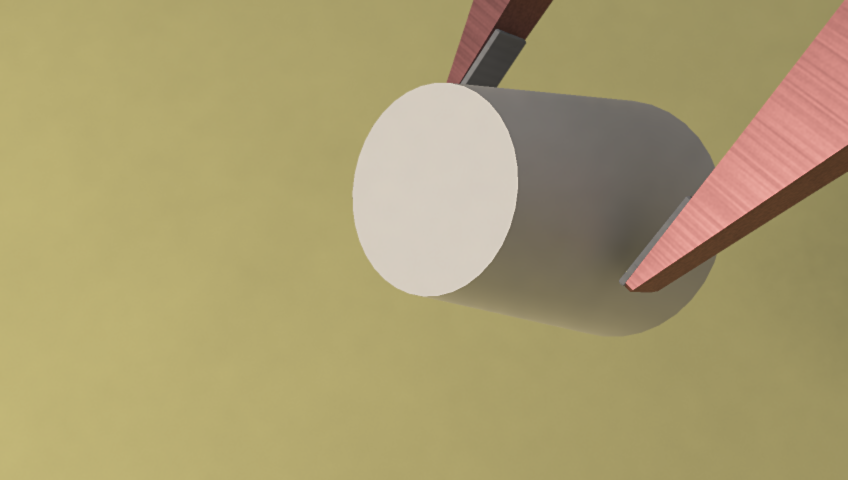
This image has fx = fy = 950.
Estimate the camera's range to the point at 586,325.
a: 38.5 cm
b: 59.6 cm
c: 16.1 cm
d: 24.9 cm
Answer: d
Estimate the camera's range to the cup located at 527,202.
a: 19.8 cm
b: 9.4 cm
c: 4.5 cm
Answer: a
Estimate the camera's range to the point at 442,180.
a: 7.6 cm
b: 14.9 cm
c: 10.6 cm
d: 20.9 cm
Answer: d
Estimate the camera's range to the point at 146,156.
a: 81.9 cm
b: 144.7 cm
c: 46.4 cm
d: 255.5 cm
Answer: c
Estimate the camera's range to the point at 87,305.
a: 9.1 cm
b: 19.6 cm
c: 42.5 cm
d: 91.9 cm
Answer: c
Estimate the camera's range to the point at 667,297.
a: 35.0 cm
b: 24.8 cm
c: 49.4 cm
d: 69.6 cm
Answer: b
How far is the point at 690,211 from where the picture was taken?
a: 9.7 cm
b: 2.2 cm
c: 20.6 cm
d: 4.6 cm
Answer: c
